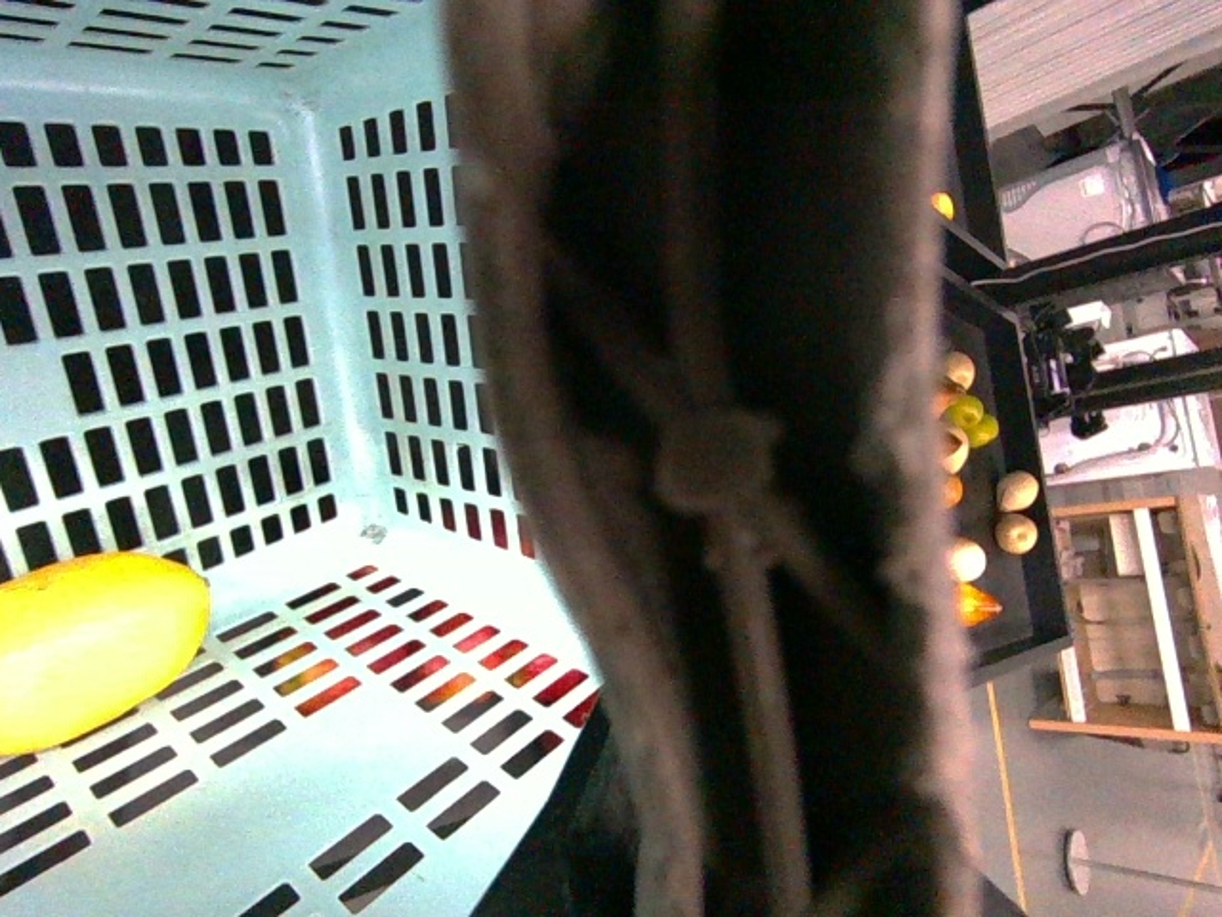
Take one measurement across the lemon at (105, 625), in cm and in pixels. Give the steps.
True size ~ 5.7 cm
Edges: (105, 554), (105, 725)
Apparent size = 725 - 554 = 171 px
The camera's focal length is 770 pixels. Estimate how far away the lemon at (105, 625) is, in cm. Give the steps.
Distance = focal length * true size / apparent size = 770 * 5.7 / 171 = 25.7 cm
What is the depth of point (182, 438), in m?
0.292
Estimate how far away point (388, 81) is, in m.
0.269
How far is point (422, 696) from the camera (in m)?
0.274
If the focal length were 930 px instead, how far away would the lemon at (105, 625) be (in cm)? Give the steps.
Distance = focal length * true size / apparent size = 930 * 5.7 / 171 = 31.0 cm
